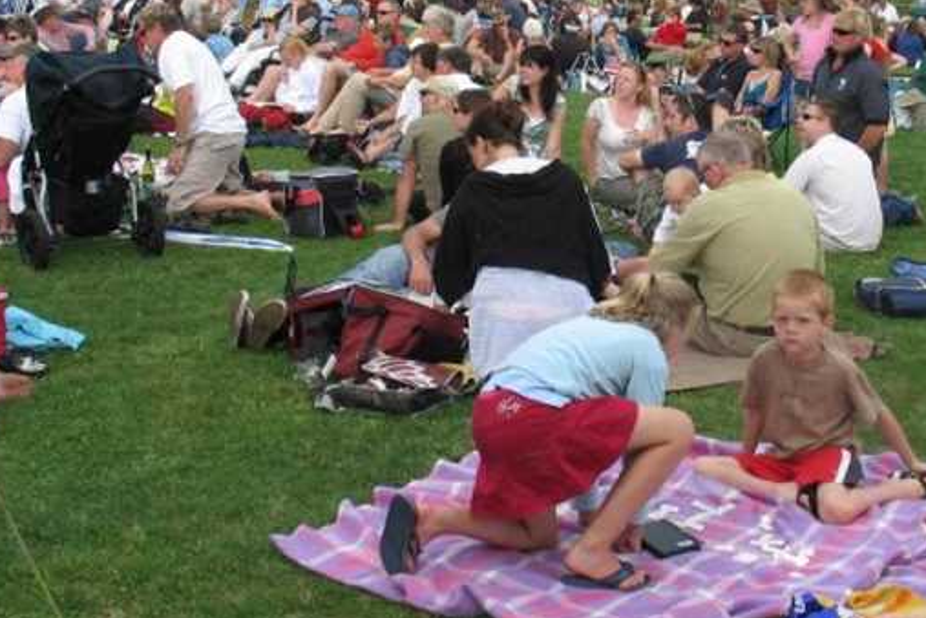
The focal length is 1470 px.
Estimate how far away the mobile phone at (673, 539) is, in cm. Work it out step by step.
Opposite edges: (639, 542), (700, 542)
Physical size across the line of sight ≈ 20.6 cm
Size in the image = 700 − 639 = 61 px
Distance from the camera = focal length × physical size ÷ size in the image = 1470 × 20.6 ÷ 61 = 496.4 cm
